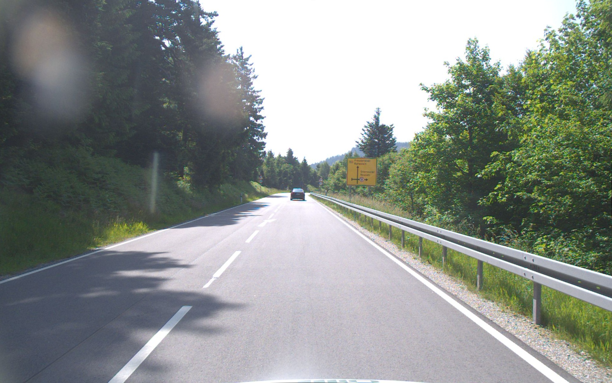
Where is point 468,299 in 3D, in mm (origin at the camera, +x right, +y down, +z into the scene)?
(2237, 1494, 7297)

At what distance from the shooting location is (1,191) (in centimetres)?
1574

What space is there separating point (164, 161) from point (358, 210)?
56.4 feet

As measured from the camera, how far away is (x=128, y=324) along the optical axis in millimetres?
5631

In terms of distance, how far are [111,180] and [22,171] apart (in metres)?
5.31

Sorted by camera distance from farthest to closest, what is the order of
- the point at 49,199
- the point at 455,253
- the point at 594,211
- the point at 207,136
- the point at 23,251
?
the point at 207,136 > the point at 594,211 > the point at 49,199 > the point at 23,251 > the point at 455,253

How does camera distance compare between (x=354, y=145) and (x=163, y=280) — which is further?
(x=354, y=145)

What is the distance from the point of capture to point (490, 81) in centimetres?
2561

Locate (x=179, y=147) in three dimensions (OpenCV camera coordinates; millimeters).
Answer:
(-9495, -2825, 37246)

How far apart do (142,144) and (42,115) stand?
16.2 m

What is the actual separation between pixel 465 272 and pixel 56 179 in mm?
15244

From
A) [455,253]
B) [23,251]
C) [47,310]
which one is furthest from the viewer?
[23,251]

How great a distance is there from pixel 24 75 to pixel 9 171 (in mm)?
3076

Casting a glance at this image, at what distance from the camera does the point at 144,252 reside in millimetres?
12279

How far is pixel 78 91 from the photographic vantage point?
2106cm

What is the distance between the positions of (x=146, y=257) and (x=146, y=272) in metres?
2.27

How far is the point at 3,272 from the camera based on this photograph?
963 centimetres

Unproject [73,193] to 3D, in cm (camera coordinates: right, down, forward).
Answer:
(-877, 19, 1902)

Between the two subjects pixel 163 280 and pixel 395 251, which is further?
pixel 395 251

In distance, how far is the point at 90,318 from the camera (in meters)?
6.03

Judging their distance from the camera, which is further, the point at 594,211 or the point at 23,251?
the point at 594,211

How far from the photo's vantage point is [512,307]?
6.76 m

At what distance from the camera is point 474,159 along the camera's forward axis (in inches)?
1066
